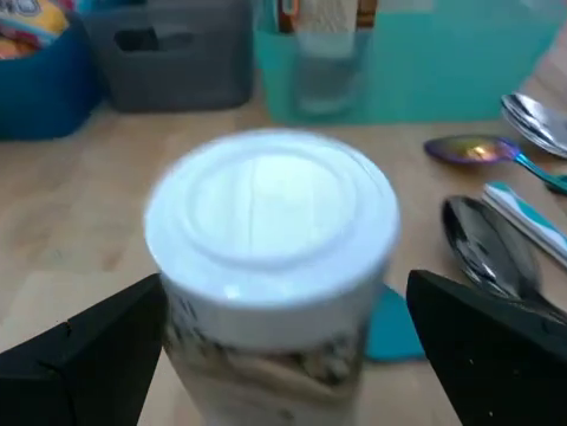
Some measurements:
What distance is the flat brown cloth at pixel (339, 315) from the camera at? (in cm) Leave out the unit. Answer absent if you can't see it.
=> absent
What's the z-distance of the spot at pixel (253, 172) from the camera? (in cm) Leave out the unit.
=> 9.3
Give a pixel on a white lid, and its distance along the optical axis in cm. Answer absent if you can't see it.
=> (271, 225), 8.1 centimeters
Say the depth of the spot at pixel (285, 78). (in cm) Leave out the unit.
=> 25.4
